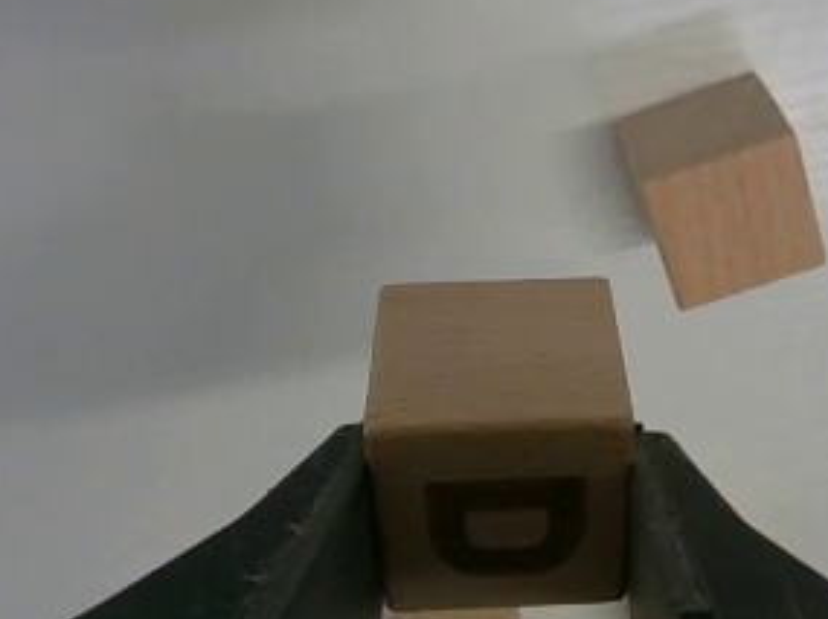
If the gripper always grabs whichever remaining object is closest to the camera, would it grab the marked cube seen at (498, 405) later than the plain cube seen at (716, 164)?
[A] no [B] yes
[A]
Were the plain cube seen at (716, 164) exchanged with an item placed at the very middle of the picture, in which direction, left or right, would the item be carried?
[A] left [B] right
[B]
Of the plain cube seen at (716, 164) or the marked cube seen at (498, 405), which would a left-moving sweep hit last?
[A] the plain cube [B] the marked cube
[B]
